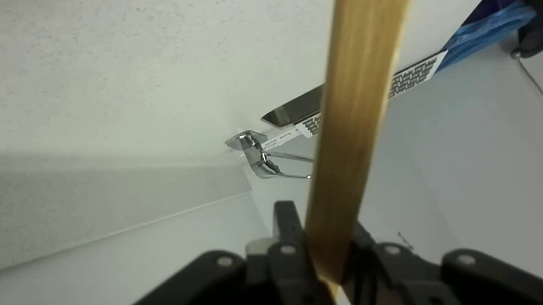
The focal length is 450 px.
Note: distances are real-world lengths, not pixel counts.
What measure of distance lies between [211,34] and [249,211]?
0.910 metres

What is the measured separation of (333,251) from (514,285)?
48 mm

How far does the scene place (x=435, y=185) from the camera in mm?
1951

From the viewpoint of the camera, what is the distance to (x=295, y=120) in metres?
1.087

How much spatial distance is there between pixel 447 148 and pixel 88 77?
6.068 ft

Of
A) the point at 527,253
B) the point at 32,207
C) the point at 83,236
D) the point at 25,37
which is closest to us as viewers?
the point at 25,37

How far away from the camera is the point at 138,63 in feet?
1.194

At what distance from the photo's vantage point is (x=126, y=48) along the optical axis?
32.5cm

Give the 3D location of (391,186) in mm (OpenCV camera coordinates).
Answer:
(506, 147, 1957)

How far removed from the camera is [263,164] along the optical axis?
104.6 centimetres

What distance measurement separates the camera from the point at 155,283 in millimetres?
628

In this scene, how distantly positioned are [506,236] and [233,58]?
5.894ft

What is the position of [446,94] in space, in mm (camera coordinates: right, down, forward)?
(742, -244, 2000)

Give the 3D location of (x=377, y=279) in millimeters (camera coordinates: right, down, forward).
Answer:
(27, 33, 117)

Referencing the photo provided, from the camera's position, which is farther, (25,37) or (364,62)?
(25,37)

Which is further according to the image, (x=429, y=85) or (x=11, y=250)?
(x=429, y=85)

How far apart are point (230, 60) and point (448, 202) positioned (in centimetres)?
169.5

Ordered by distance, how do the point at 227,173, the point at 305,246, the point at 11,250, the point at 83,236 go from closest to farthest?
the point at 305,246 < the point at 11,250 < the point at 83,236 < the point at 227,173

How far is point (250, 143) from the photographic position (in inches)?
39.93

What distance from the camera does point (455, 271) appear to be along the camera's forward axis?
11.9 centimetres

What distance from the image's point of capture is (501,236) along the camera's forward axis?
1.900 metres

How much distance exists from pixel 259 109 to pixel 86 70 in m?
0.460

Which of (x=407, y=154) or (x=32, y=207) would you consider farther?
(x=407, y=154)
